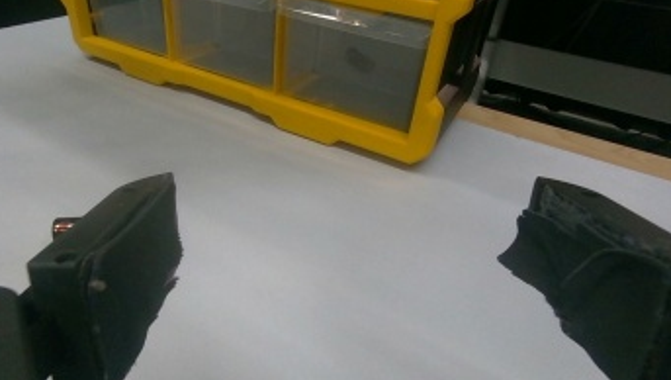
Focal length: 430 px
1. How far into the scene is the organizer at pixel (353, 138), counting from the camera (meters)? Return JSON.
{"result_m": 0.324}
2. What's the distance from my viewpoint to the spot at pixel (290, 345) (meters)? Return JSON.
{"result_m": 0.192}
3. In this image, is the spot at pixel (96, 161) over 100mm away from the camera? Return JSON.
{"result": true}
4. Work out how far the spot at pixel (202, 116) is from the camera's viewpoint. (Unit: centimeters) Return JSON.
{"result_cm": 35.7}
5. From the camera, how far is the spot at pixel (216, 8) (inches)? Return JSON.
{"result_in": 13.4}
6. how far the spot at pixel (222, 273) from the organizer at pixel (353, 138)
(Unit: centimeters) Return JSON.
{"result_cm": 15.1}
